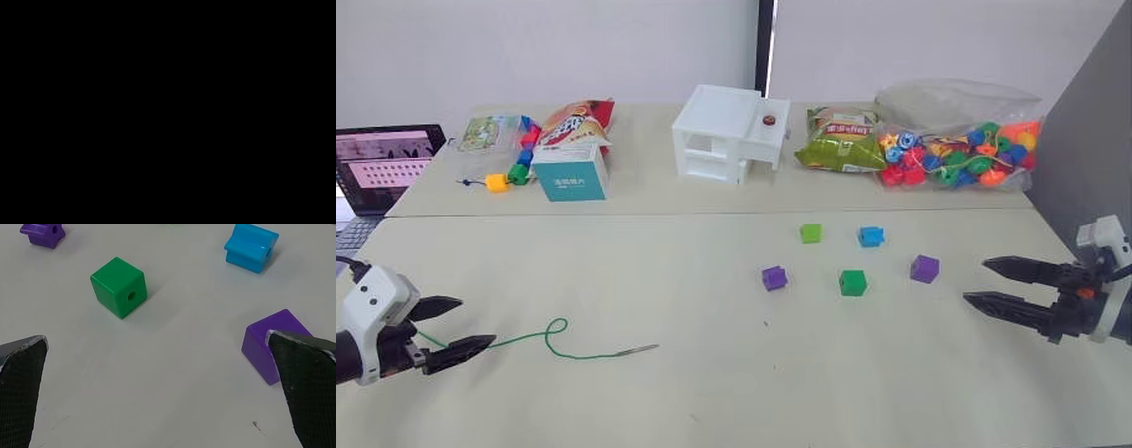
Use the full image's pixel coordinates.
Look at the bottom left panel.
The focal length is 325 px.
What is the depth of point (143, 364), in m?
0.21
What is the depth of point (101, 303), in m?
0.25
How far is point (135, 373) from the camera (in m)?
0.21
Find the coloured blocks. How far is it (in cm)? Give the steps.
Location: (118, 287)
Endpoints: (103, 265), (137, 307)
Span in pixels = √((137 − 103)² + (307 − 265)²) = 54 px
Actual span ≈ 3.9 cm
Depth = focal length × actual span ÷ span in pixels = 325 × 3.9 ÷ 54 = 23.5 cm
